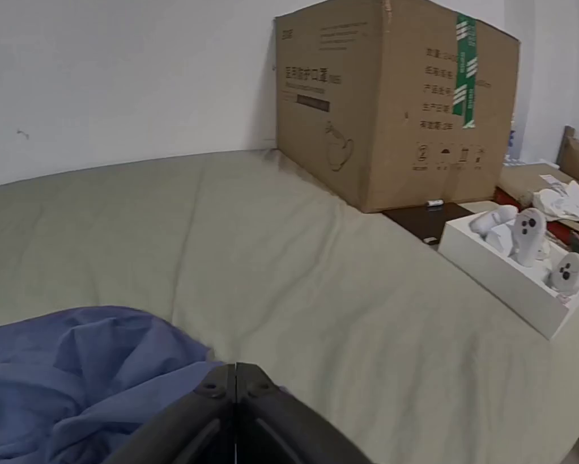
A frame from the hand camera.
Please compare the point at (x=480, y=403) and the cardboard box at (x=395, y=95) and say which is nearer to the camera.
the point at (x=480, y=403)
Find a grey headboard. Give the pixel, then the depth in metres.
I can't spot any grey headboard.
